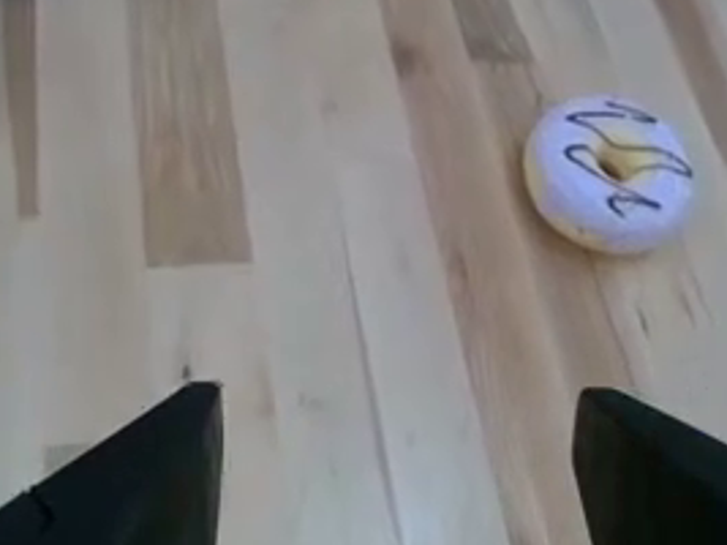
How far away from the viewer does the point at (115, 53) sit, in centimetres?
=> 42.3 cm
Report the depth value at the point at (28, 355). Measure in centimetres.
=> 34.4 cm
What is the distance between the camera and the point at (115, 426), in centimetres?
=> 34.0 cm
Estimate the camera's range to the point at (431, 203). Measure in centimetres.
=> 42.7 cm
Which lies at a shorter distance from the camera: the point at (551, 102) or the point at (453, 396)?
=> the point at (453, 396)
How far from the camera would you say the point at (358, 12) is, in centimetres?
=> 47.5 cm
